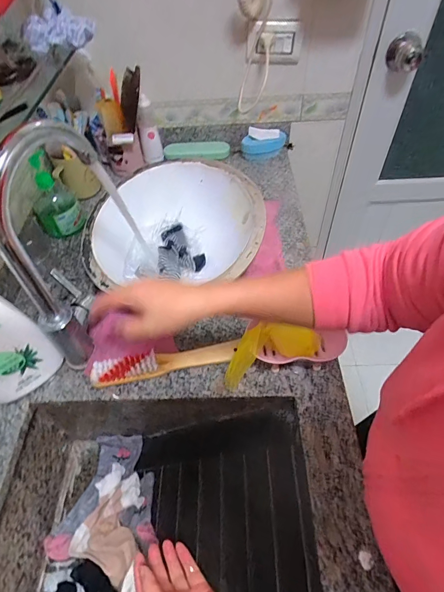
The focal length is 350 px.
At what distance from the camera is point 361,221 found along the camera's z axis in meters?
1.193

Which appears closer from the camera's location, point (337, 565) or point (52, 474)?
point (337, 565)

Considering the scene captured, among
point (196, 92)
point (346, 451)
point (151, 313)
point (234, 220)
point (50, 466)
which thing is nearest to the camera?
point (151, 313)

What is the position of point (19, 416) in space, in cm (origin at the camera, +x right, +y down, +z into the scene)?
(-29.7, 17.8, 51.6)

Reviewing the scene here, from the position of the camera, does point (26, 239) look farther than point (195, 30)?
No

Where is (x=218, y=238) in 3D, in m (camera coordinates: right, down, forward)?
(-0.008, -0.121, 0.737)

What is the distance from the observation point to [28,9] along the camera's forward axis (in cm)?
66.3

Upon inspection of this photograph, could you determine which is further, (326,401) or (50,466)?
(50,466)

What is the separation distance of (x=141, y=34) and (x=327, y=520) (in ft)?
3.634

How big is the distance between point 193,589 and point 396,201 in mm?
1128

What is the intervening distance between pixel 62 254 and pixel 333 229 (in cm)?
88.9

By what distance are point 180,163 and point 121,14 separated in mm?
458

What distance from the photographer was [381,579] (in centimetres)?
38.6

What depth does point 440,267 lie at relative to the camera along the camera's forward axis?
0.280 meters

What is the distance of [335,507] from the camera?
43.0 centimetres

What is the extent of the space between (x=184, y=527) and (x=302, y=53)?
946 millimetres

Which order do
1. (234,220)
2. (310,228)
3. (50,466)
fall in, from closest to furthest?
(50,466) < (234,220) < (310,228)

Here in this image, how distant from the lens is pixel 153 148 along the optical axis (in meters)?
0.878

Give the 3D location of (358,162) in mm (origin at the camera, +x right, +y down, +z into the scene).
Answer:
(410, -403, 1057)

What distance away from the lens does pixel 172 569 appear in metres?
0.436

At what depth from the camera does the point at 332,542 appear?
409 mm

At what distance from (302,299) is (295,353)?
18.5 cm

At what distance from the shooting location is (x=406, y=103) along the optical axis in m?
0.892
